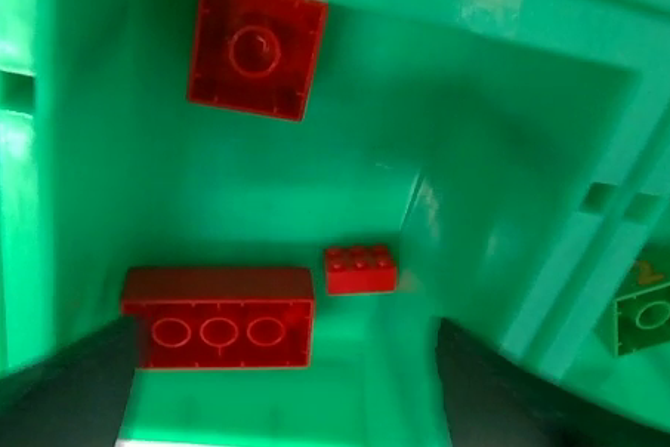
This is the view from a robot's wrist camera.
Input: Moving the bright green plastic divided tray located at <18, 153> the greatest distance sideways to touch a side border, which border, right or left, would it touch?
Output: right
Input: To centre the bright green plastic divided tray located at <18, 153> in a zoomed-in view, which direction should the view window pan, left or right?
Output: left
